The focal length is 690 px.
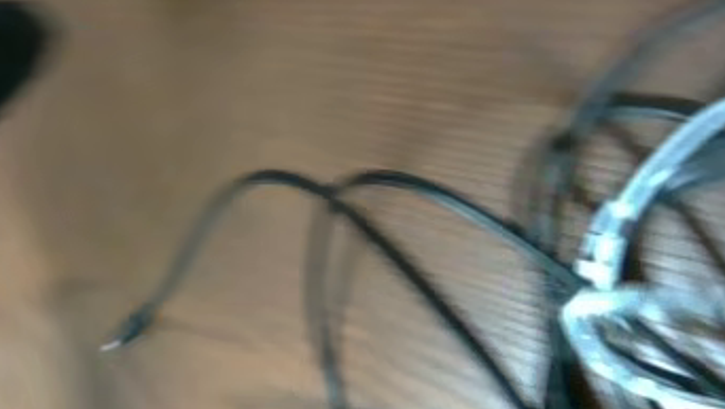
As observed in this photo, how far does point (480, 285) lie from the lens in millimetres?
248

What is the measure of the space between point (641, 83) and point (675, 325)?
73mm

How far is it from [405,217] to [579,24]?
93 millimetres

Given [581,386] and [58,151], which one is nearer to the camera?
[581,386]

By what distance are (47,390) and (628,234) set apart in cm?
44.0

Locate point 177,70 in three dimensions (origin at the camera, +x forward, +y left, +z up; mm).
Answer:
(346, 91, 65)

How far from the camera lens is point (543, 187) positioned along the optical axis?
0.229m

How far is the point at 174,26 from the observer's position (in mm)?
342

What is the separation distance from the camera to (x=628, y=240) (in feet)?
0.695

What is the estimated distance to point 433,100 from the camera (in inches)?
9.95

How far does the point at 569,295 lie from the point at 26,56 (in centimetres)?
19.5

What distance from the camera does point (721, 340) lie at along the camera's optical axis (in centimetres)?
19.7

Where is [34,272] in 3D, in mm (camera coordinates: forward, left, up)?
(478, 230, -48)

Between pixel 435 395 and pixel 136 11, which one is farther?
pixel 136 11

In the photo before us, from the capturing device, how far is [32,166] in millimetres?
457

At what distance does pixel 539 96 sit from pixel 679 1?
0.048 m

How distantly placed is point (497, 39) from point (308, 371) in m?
0.168

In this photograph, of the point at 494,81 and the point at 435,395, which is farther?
the point at 435,395

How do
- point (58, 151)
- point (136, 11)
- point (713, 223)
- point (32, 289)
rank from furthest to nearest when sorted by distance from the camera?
point (32, 289) → point (58, 151) → point (136, 11) → point (713, 223)

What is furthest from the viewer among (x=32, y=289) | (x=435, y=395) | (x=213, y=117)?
(x=32, y=289)

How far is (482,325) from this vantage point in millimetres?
249

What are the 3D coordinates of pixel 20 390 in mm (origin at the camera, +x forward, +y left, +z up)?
(523, 268, -146)

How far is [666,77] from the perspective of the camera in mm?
201
